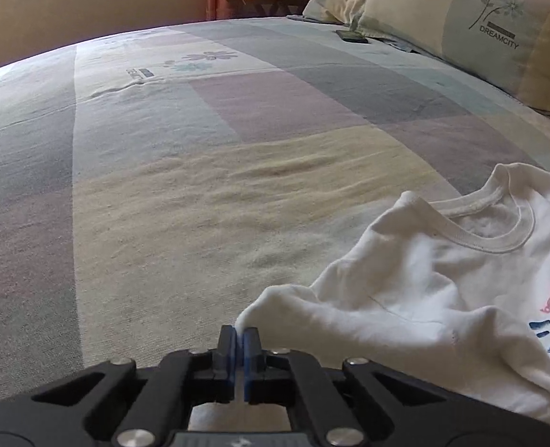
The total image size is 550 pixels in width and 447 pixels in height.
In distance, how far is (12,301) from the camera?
187mm

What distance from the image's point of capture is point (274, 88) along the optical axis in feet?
1.649

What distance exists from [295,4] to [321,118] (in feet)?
4.747

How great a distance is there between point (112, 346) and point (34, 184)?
213mm

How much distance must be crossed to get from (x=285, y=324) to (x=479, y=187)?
291 millimetres

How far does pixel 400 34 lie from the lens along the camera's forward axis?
90.5cm

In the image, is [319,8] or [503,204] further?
[319,8]

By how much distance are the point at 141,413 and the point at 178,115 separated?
0.395 metres

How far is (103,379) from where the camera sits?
74 millimetres

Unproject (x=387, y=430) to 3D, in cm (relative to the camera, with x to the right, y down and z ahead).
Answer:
(2.5, 4.3, 6.4)

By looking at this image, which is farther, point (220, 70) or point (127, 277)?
point (220, 70)

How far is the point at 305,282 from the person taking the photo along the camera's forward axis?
22.7 centimetres

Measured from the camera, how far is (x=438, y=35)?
787 mm

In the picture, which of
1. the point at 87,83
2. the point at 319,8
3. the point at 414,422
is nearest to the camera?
the point at 414,422

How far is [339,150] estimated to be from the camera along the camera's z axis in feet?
1.198

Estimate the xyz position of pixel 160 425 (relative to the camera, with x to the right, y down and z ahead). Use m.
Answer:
(-0.022, 0.039, 0.059)

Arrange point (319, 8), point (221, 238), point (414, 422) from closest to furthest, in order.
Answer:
point (414, 422), point (221, 238), point (319, 8)

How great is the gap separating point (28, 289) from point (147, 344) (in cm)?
10.1

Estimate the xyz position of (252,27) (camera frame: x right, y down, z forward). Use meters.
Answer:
(-0.059, -0.641, 1.037)

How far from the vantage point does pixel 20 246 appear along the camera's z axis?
8.85 inches

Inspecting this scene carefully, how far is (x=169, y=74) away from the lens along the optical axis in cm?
54.2

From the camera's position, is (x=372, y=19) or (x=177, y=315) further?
(x=372, y=19)

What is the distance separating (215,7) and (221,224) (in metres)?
2.116
